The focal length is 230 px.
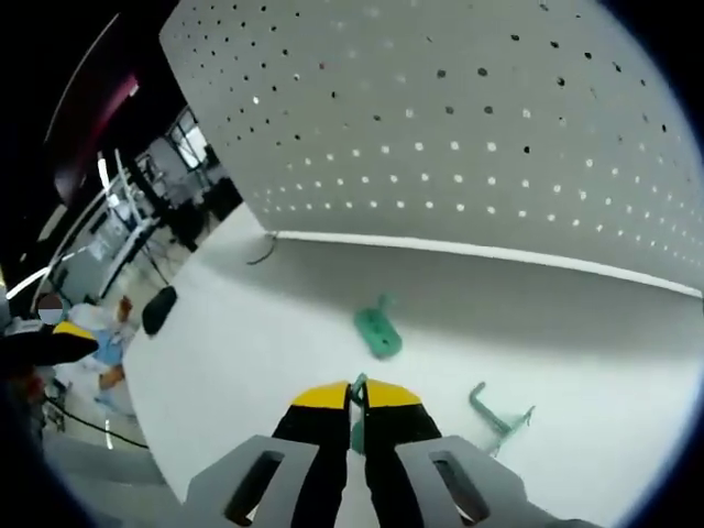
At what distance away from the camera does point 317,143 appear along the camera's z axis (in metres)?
0.175

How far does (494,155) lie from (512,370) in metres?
0.144

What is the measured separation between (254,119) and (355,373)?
241 millimetres

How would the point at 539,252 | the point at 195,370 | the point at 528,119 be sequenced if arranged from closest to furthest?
the point at 528,119, the point at 539,252, the point at 195,370

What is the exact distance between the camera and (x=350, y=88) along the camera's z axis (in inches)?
4.95

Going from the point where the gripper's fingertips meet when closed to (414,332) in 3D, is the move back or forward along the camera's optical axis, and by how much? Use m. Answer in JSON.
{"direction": "forward", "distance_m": 0.039}

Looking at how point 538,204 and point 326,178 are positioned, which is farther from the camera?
point 326,178

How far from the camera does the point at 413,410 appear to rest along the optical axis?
0.076 m

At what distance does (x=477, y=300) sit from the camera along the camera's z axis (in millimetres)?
164

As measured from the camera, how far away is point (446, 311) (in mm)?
168

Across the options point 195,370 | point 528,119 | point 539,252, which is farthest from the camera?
point 195,370

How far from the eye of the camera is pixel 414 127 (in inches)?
5.25

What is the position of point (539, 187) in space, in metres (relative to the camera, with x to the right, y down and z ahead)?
(0.130, -0.060, 0.119)

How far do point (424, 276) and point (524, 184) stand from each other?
0.115 metres

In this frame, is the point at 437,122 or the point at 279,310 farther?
the point at 279,310

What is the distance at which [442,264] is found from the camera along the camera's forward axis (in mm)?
199

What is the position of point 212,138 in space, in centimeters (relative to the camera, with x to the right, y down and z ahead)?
(-17.5, -16.4, 20.9)

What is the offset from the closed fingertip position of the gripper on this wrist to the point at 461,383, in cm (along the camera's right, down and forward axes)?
(5.7, 1.7, 0.1)

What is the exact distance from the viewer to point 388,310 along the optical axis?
0.186 meters

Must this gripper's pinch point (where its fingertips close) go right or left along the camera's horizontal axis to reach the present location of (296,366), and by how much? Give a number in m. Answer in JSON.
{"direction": "left", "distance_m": 0.060}

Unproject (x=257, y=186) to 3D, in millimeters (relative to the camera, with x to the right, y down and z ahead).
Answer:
(-119, -104, 251)

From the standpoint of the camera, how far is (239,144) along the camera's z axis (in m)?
0.206

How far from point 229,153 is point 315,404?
0.904 feet

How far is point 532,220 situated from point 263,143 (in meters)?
0.253

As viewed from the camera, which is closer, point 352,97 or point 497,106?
point 497,106

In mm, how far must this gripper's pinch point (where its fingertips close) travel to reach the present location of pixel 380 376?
30
